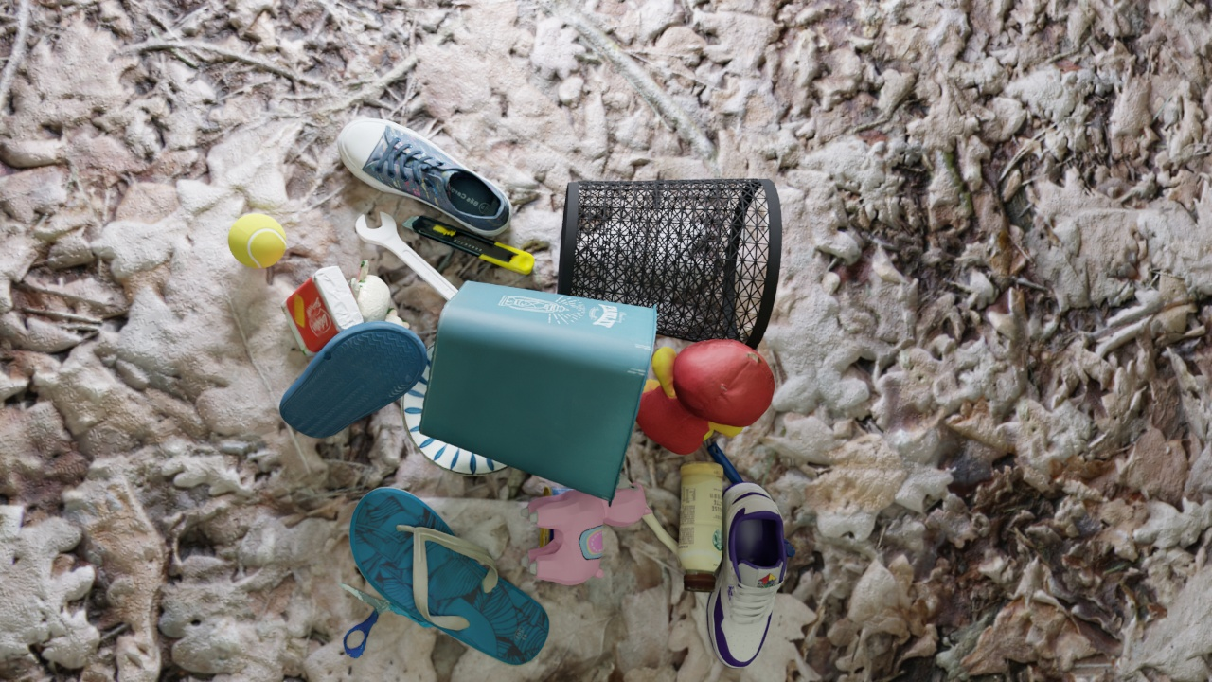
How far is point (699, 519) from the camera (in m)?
1.092
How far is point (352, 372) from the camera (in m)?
0.991
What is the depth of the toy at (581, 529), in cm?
105.0
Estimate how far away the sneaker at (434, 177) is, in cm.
108.0
